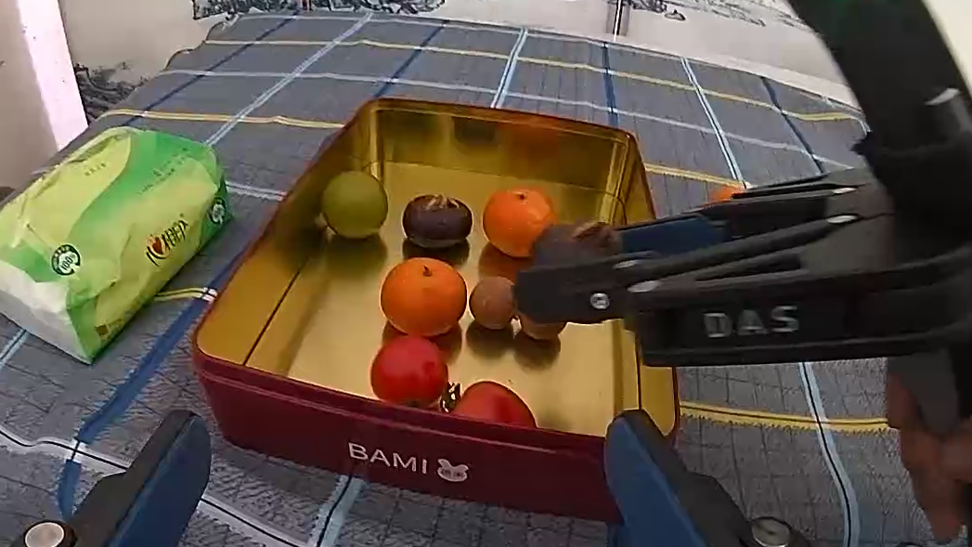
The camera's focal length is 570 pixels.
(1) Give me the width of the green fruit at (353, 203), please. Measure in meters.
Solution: 0.036 meters
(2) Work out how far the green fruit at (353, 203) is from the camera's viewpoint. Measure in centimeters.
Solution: 30.6 centimeters
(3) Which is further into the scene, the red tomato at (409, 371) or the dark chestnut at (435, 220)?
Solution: the dark chestnut
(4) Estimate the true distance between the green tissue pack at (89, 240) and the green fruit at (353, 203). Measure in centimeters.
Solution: 14.0 centimeters
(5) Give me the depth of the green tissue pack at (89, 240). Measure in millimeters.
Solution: 249 millimeters
